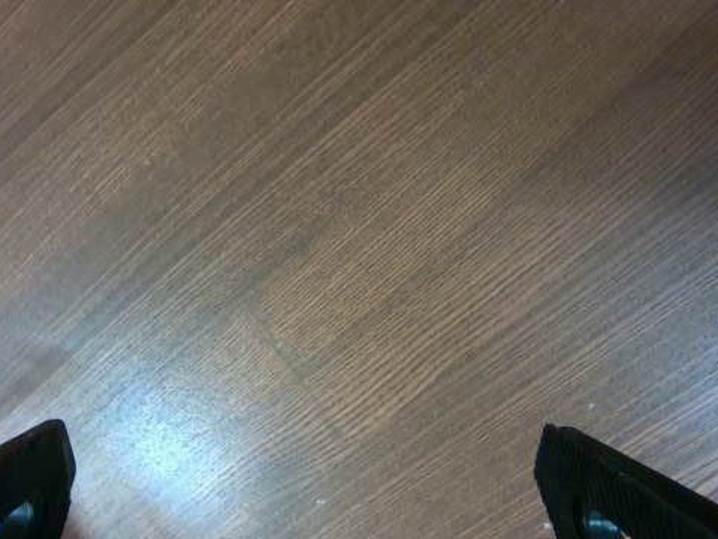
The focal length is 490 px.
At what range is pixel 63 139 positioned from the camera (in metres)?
0.288

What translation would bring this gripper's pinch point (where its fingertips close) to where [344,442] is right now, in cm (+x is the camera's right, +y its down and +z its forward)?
(0.0, 6.2, 17.7)

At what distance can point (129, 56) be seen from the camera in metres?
0.284

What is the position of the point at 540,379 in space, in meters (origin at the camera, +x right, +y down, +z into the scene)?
(0.094, 0.057, 0.261)

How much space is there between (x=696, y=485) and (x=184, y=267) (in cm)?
29.2

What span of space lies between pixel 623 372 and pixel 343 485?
15.9 cm

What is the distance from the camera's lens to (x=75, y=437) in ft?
0.949

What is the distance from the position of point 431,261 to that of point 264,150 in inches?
4.47

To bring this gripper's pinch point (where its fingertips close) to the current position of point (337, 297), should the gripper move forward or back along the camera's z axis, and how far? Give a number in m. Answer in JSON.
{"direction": "forward", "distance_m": 0.177}

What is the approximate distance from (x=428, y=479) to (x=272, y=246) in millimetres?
154

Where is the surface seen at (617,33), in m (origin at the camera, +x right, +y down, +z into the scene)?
(0.130, -0.120, 0.256)

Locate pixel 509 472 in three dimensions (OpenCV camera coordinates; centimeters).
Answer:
(7.8, 10.7, 26.3)

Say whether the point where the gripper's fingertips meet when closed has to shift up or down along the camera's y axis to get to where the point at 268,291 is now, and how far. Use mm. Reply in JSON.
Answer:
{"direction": "up", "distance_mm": 22}

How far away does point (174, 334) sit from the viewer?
28.2 centimetres

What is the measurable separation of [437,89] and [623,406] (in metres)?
0.190

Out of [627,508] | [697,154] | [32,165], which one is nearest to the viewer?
[627,508]

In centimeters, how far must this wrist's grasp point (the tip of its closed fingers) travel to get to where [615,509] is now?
5.0

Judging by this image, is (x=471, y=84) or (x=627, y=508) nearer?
(x=627, y=508)

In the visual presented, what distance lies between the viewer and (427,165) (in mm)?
266

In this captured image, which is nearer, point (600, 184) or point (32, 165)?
point (600, 184)

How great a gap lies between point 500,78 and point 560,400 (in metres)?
0.171

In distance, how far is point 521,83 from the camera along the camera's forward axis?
0.261 m

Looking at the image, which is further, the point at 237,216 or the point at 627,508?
the point at 237,216

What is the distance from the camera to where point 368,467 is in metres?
0.271

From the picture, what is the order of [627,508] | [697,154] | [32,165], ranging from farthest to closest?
1. [32,165]
2. [697,154]
3. [627,508]

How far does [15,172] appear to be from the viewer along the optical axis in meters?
0.292

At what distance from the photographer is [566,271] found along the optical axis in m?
0.259
